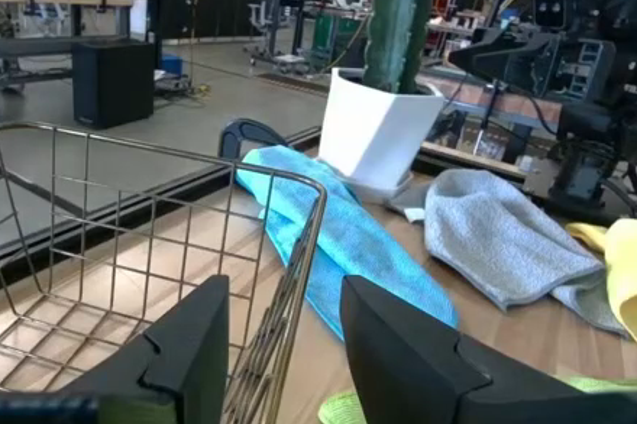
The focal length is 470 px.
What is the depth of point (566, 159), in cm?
58.7
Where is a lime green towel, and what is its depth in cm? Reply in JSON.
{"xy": [340, 414], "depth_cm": 27.1}
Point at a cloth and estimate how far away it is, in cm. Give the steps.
Location: (495, 236)
Opposite edges: (426, 184), (617, 332)
Size in pixels = √((617 − 426)² + (332 − 184)²) = 242 px
True size ≈ 22.3 cm
Distance from the camera = focal length × true size ÷ size in pixels = 470 × 22.3 ÷ 242 = 43.3 cm
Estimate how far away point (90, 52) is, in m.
3.07
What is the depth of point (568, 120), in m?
0.57
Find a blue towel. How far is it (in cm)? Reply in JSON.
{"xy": [359, 251], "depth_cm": 43.0}
